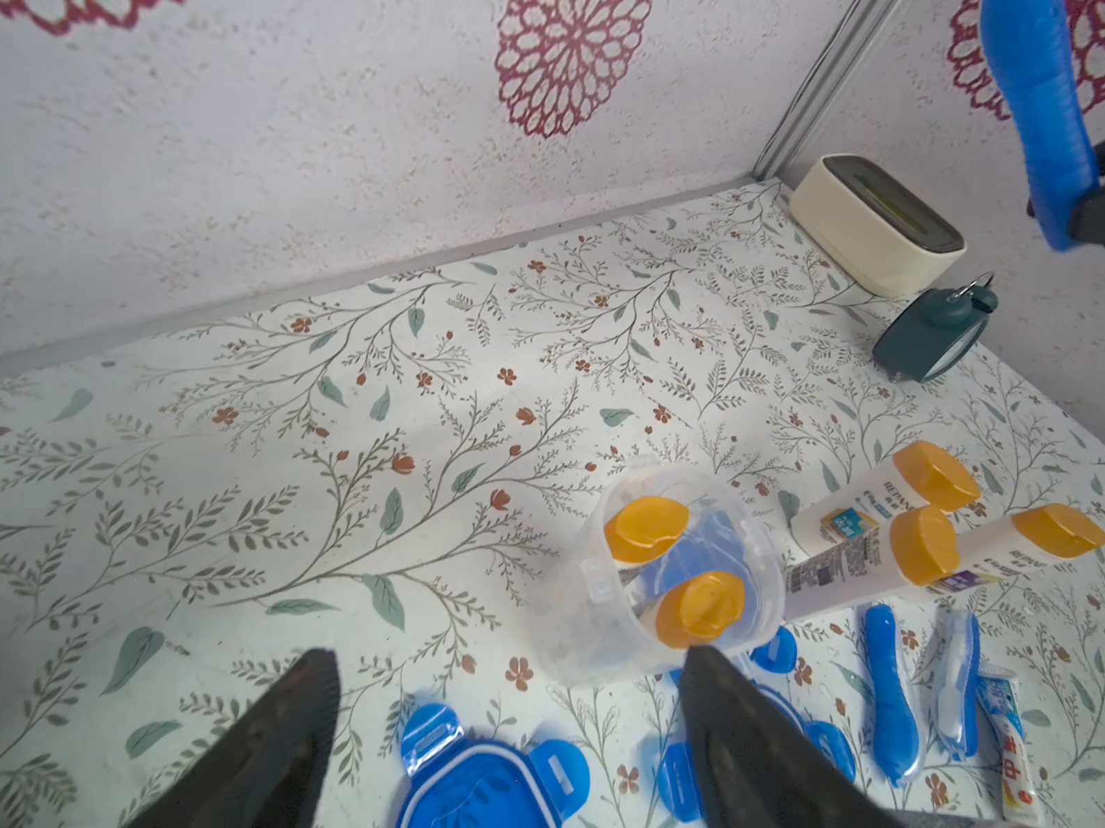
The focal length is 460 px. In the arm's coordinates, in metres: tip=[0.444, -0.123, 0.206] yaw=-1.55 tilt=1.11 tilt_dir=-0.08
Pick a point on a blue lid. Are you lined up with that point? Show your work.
Blue lid: pixel (478, 783)
Going straight down, the gripper lands at: (453, 731)
Offset right in the image: about 0.017 m
Offset up in the image: about -0.021 m
Image right, in the arm's axes = (cos(yaw), sin(yaw)) = (cos(-1.55), sin(-1.55)) = (0.021, -1.000)
Image up, in the arm's axes = (-sin(yaw), cos(yaw)) = (1.000, 0.021)
Move = offset right * image right + offset up * image up = 0.017 * (0.021, -1.000) + (-0.021) * (1.000, 0.021) = (-0.021, -0.017) m
Goal = tip + move = (0.444, -0.123) + (-0.021, -0.017) = (0.423, -0.140) m
Length of the move = sqrt((-0.021)^2 + (-0.017)^2) = 0.027 m
Lined up (within 0.02 m)? 0.027 >= 0.02, so no
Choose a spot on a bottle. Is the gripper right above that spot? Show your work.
Bottle: pixel (925, 475)
Going straight down, the gripper lands at: (453, 731)
Offset right in the image: about 0.277 m
Offset up in the image: about 0.123 m
Image right, in the arm's axes = (cos(yaw), sin(yaw)) = (cos(-1.55), sin(-1.55)) = (0.021, -1.000)
Image up, in the arm's axes = (-sin(yaw), cos(yaw)) = (1.000, 0.021)
Move = offset right * image right + offset up * image up = 0.277 * (0.021, -1.000) + 0.123 * (1.000, 0.021) = (0.129, -0.274) m
Goal = tip + move = (0.444, -0.123) + (0.129, -0.274) = (0.573, -0.397) m
Length of the move = sqrt(0.129^2 + (-0.274)^2) = 0.303 m
Lined up (within 0.02 m)? 0.303 >= 0.02, so no
